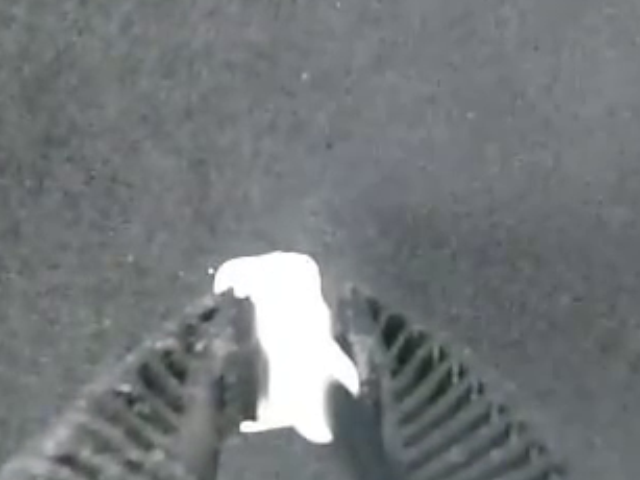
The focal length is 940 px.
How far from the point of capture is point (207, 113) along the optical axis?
0.171m

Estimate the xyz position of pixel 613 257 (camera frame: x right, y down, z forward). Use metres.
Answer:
(0.055, 0.003, 0.176)

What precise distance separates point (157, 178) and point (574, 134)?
7.8 cm

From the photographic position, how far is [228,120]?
17.1cm

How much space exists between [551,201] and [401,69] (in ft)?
0.123

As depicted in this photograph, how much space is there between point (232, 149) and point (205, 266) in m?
0.022

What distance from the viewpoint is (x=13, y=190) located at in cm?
16.9

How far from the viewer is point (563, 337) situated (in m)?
0.176

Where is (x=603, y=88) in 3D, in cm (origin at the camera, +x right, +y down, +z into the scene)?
(5.4, -2.9, 17.6)

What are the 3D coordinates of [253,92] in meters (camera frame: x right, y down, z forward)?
(-0.012, -0.027, 0.171)

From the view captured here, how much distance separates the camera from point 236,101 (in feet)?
0.562

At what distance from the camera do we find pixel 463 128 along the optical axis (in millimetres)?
174

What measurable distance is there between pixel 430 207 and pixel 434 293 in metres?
0.016

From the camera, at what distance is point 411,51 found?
0.569 ft

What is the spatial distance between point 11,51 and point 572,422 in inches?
4.80

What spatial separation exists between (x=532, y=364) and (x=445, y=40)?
0.062 meters

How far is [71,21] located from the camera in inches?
6.67

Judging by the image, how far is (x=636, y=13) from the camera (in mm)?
176
